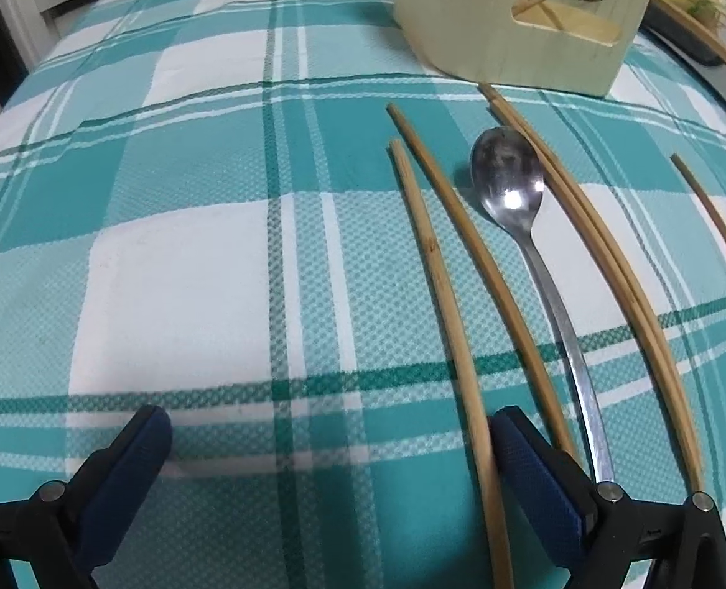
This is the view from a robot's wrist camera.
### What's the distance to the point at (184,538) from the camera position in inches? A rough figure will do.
3

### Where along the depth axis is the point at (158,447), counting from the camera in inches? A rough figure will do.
4

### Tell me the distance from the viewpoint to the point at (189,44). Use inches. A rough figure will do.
9

